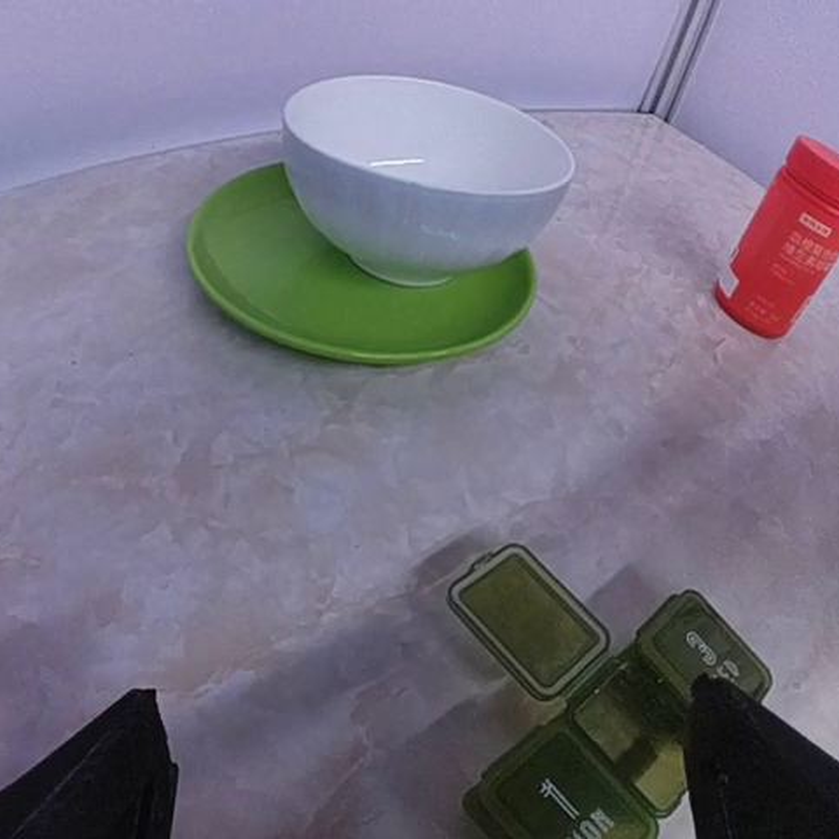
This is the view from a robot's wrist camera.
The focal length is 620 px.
(1) Pulling the red cylindrical bottle at pixel [815, 201] to centre it in the picture: is the trailing edge its left or right side?
Solution: Right.
(2) To grab the red cylindrical bottle at pixel [815, 201], should the gripper move toward the right or left side of the image?
Solution: Right.
